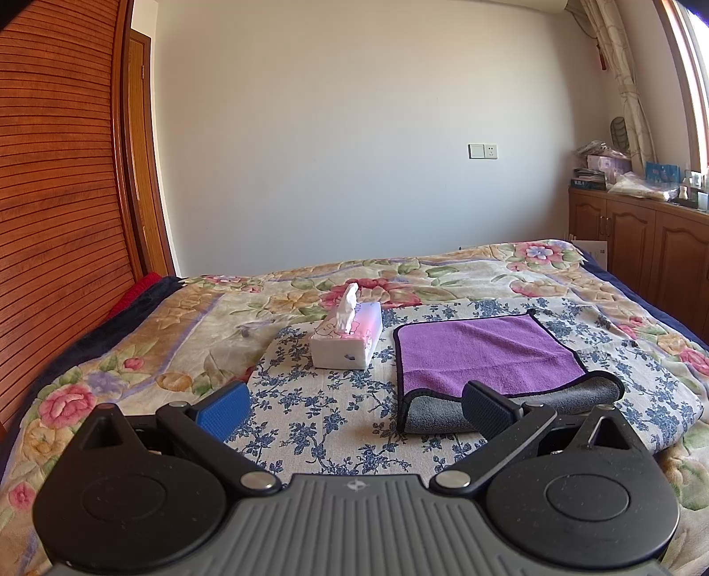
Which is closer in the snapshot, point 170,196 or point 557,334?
point 557,334

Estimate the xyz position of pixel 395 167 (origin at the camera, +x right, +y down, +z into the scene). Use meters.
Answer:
(0.197, -0.743, 1.641)

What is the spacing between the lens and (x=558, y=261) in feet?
3.065

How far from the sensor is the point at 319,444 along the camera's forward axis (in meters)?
0.348

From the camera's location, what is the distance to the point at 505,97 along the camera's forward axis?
145.6cm

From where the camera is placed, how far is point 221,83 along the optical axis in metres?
1.447

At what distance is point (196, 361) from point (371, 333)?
0.356 m

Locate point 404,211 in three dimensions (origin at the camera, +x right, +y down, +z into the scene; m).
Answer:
(0.254, -0.519, 1.727)

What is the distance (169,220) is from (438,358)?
190.5cm

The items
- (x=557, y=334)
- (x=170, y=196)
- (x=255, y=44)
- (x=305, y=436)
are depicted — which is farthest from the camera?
(x=170, y=196)

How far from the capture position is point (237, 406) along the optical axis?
0.123 metres

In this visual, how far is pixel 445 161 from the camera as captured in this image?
1.620 m

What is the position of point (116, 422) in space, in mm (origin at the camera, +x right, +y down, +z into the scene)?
(-71, 34, 74)

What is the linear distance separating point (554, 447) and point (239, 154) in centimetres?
191.4

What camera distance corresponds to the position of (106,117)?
0.633m

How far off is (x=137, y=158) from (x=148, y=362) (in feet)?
4.939

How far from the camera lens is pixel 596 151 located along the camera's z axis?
133.1 cm

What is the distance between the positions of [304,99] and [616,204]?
1.705 meters

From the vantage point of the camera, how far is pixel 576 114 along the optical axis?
143.1 centimetres

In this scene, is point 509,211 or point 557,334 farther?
point 509,211

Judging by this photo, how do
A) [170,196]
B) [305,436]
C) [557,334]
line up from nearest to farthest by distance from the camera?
1. [305,436]
2. [557,334]
3. [170,196]

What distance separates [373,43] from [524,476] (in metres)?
1.978
